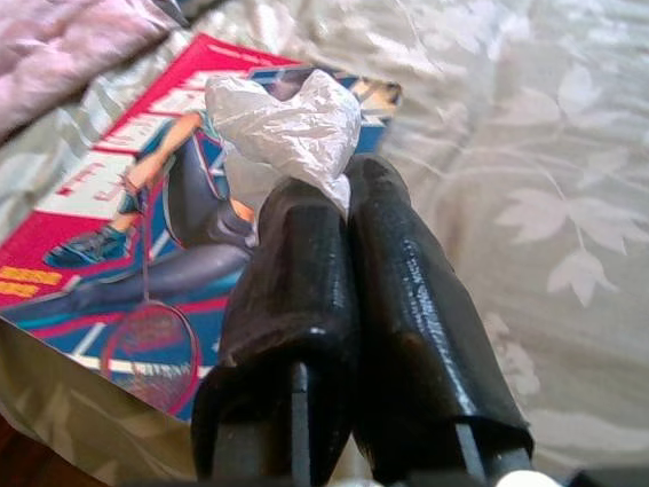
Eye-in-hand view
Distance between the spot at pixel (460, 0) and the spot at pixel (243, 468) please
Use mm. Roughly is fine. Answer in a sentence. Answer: The distance of the spot at pixel (460, 0) from the spot at pixel (243, 468) is about 367 millimetres.
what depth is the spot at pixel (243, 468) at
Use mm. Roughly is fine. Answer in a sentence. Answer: The spot at pixel (243, 468) sits 62 millimetres from the camera.
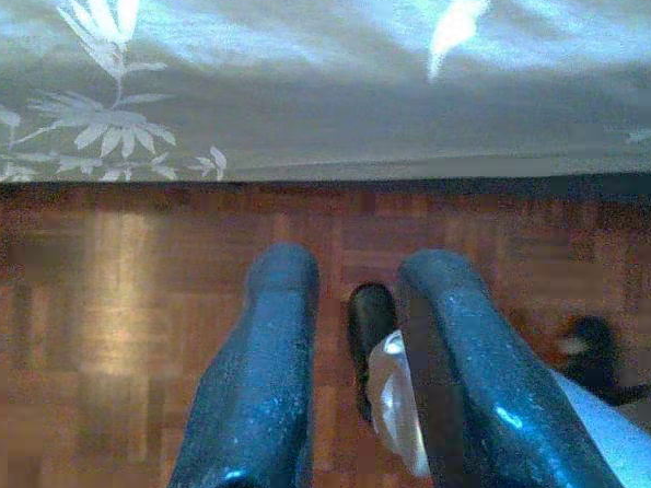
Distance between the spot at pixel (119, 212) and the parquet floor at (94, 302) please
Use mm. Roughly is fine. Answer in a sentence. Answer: The distance of the spot at pixel (119, 212) from the parquet floor at (94, 302) is about 139 millimetres.
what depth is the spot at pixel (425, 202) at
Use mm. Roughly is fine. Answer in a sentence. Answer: The spot at pixel (425, 202) sits 648 millimetres from the camera.
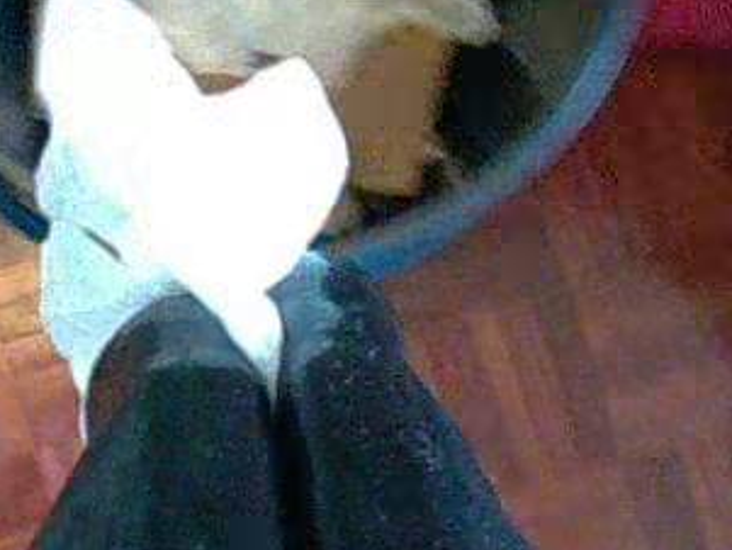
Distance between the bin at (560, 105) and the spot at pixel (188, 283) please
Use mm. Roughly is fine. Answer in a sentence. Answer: The distance of the bin at (560, 105) from the spot at pixel (188, 283) is about 318 millimetres.
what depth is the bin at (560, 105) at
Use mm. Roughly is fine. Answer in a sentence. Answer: The bin at (560, 105) sits 381 millimetres from the camera.
